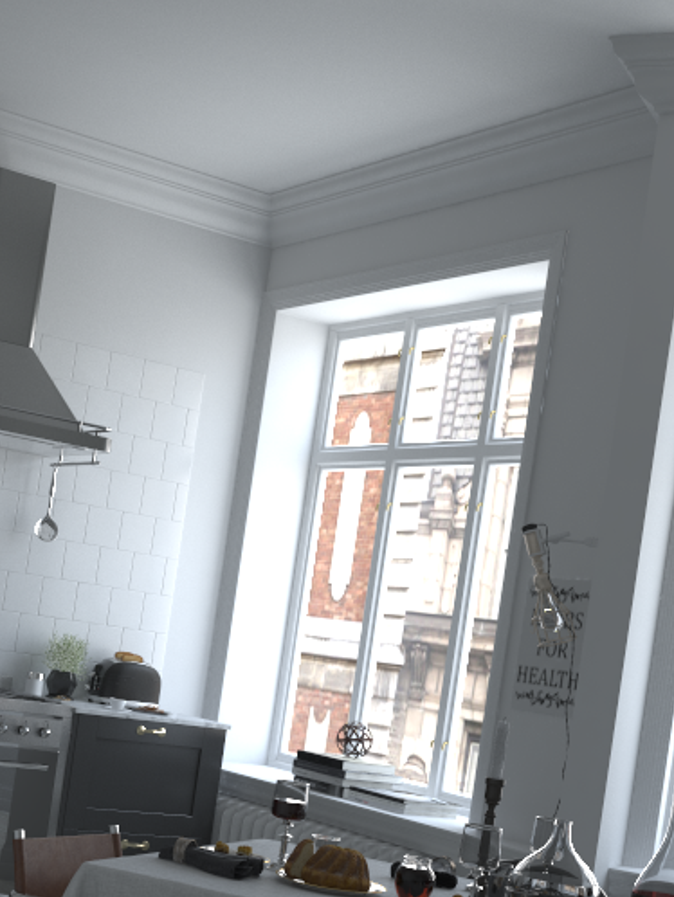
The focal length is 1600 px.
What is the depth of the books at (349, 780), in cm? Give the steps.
Edges: (292, 771), (393, 782)
True span: about 40.4 cm
Span in the image = sqrt((393 - 292)^2 + (782 - 771)^2) = 102 px
Depth = focal length * true span / span in the image = 1600 * 40.4 / 102 = 633.7 cm
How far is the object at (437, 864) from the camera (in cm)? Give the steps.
Edges: (389, 871), (457, 873)
True span: about 17.2 cm
Span in the image = sqrt((457 - 389)^2 + (873 - 871)^2) = 68 px
Depth = focal length * true span / span in the image = 1600 * 17.2 / 68 = 404.7 cm
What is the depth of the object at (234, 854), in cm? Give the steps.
Edges: (192, 851), (268, 858)
True span: about 18.7 cm
Span in the image = sqrt((268 - 192)^2 + (858 - 851)^2) = 76 px
Depth = focal length * true span / span in the image = 1600 * 18.7 / 76 = 393.7 cm
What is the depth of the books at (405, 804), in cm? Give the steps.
Edges: (349, 796), (456, 812)
True span: about 41.0 cm
Span in the image = sqrt((456 - 349)^2 + (812 - 796)^2) = 108 px
Depth = focal length * true span / span in the image = 1600 * 41.0 / 108 = 607.4 cm
